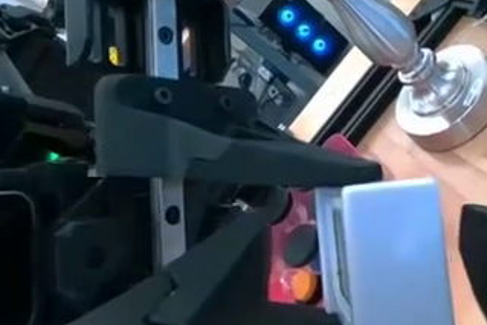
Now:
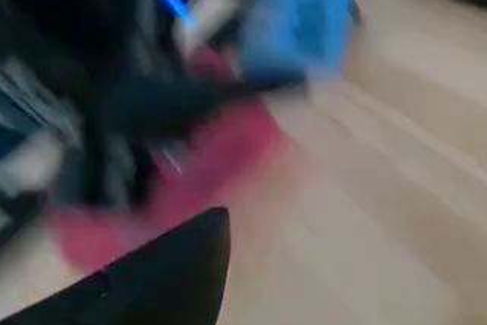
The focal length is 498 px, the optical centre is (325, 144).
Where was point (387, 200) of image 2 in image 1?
out of view
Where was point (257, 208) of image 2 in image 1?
hidden
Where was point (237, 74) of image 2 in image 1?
moved
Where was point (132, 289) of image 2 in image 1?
on the gripper
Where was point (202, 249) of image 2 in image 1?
on the gripper
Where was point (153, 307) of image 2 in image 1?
on the gripper
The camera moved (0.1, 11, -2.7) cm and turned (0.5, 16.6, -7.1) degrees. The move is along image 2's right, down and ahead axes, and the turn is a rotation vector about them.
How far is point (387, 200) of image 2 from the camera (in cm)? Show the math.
Same point in image 1: out of view, so can't triangulate
Estimated depth ≈ 42.8 cm
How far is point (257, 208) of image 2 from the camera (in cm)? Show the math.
Same point in image 1: hidden, so can't triangulate
Estimated depth ≈ 49.5 cm
